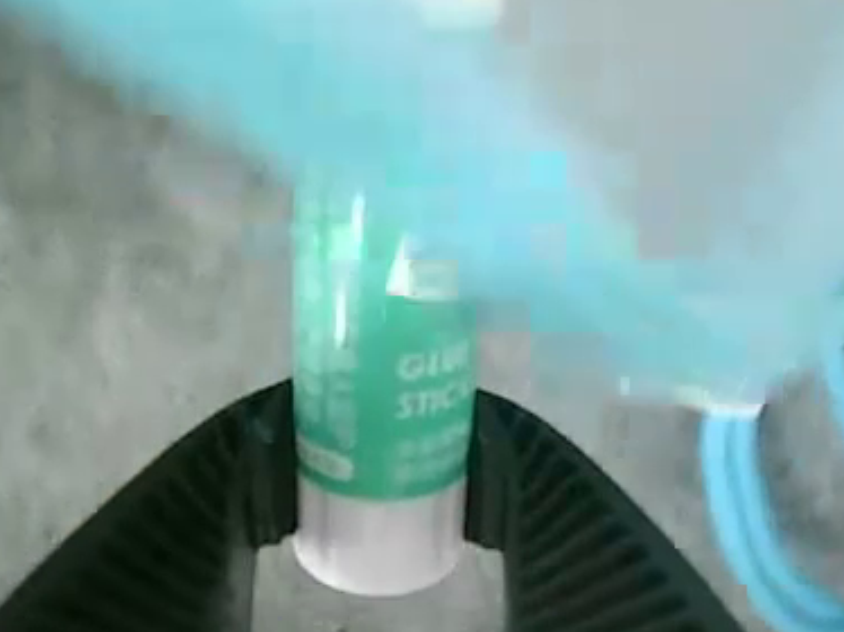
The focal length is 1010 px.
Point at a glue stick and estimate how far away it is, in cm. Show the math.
Pixel: (382, 441)
Edge pixels: (294, 384), (475, 384)
Span in the image = 475 - 294 = 181 px
True span: about 2.1 cm
Distance = focal length * true span / span in the image = 1010 * 2.1 / 181 = 11.7 cm
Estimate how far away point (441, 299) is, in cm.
11.2
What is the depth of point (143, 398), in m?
0.205
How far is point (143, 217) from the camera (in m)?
0.186
